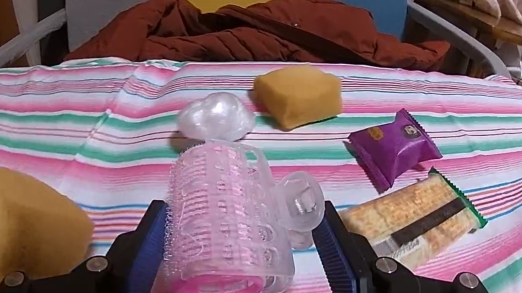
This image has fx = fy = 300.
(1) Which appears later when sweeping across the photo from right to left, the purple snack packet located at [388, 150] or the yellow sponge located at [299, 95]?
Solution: the yellow sponge
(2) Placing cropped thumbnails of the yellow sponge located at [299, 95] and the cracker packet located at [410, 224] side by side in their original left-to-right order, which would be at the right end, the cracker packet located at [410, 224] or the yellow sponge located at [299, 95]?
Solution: the cracker packet
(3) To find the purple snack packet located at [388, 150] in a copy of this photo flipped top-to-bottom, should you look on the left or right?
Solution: right
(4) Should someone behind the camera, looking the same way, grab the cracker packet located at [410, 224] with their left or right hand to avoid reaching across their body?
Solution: right
